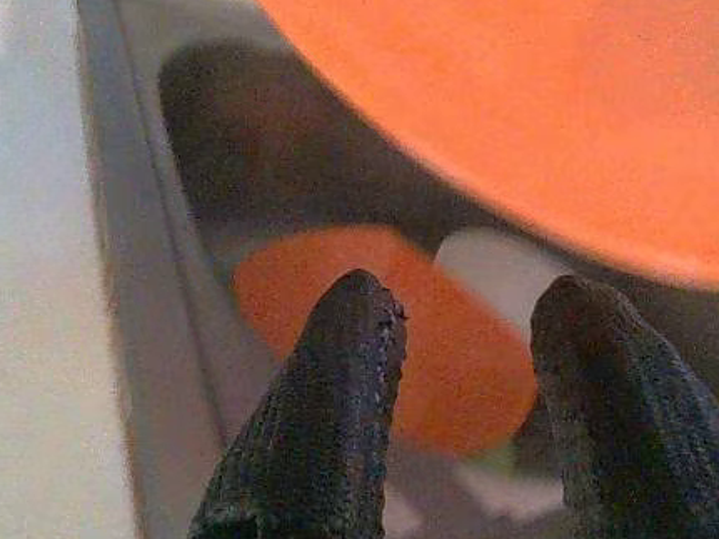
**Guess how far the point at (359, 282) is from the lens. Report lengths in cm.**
That's 10 centimetres.

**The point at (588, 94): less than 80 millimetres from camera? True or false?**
False

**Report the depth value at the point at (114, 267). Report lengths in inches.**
It's roughly 9 inches from the lens.

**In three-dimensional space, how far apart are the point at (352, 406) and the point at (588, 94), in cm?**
That's roughly 14 centimetres.

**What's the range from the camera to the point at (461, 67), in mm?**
It's 162 millimetres away.

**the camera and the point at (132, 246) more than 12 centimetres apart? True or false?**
True

